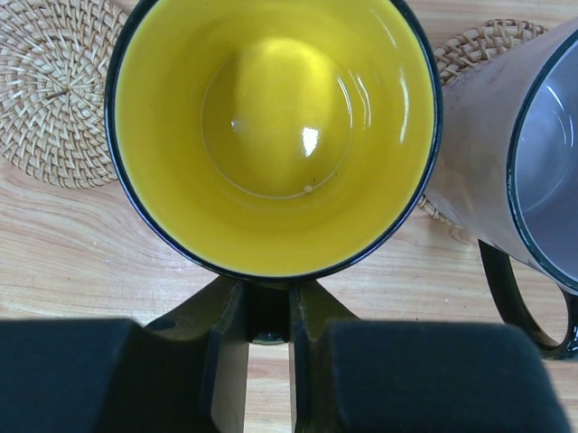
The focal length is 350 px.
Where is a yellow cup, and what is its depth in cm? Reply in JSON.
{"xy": [274, 125], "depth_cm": 13.4}
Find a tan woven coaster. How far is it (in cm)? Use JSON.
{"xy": [57, 42], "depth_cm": 16.9}
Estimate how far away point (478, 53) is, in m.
0.176
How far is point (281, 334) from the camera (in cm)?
11.7
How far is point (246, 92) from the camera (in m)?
0.131
